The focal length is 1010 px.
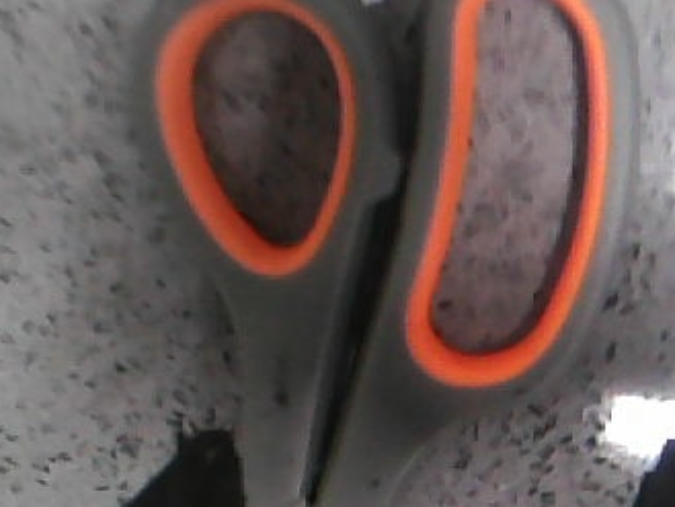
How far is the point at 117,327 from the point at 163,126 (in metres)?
0.04

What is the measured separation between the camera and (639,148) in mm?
145

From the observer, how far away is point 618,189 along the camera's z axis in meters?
0.14

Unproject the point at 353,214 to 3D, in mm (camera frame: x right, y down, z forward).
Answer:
(2, -6, 152)

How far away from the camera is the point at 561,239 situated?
156mm

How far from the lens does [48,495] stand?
18.4 cm

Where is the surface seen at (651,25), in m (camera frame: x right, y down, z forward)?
(0.048, -0.035, 0.149)

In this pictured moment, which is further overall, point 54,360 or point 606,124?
point 54,360

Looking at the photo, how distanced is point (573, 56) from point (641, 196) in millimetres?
24

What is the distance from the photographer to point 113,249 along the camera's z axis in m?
0.17

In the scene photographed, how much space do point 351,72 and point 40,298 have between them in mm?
69

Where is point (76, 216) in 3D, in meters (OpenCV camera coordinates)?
(-0.043, -0.006, 0.174)

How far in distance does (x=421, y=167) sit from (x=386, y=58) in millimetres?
17

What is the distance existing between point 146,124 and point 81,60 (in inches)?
0.76

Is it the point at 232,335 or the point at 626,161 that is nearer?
the point at 626,161

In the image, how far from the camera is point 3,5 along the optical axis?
0.555 feet

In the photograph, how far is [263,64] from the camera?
163 mm

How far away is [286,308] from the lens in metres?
0.16

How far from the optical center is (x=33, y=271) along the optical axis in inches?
6.97

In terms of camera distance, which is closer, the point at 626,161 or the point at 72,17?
the point at 626,161

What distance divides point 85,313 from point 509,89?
8.0cm
